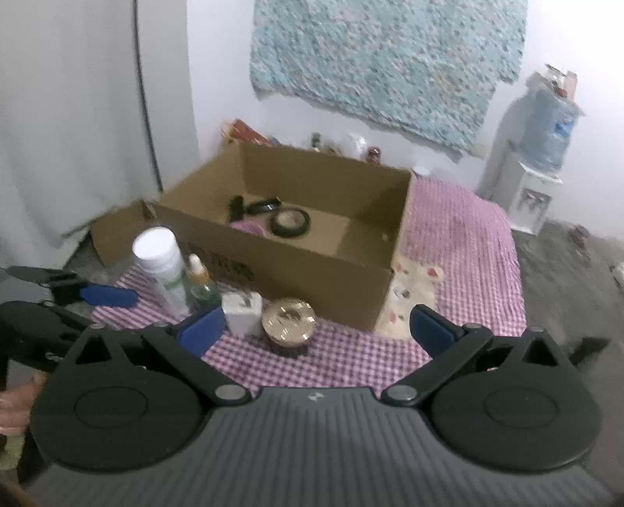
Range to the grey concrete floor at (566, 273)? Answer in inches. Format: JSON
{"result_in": 43.6}
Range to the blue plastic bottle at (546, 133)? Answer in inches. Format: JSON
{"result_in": 39.1}
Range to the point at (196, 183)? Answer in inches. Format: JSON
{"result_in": 16.0}
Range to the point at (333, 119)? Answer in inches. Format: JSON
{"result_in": 59.9}
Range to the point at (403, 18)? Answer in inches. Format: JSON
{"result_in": 41.0}
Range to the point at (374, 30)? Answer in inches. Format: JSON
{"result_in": 44.2}
